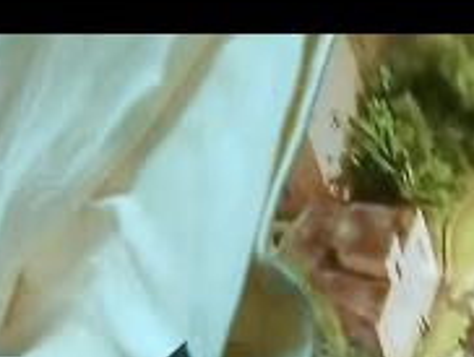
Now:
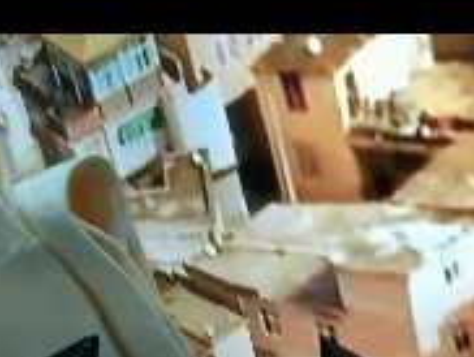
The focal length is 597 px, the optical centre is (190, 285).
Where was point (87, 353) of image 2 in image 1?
on the gripper
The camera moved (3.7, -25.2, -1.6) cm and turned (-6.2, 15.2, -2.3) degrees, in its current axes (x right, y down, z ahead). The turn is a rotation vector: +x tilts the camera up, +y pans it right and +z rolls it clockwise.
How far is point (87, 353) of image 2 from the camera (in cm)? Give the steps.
Same point in image 1: it moves with the camera, so can't triangulate
Depth by eye: about 15.5 cm
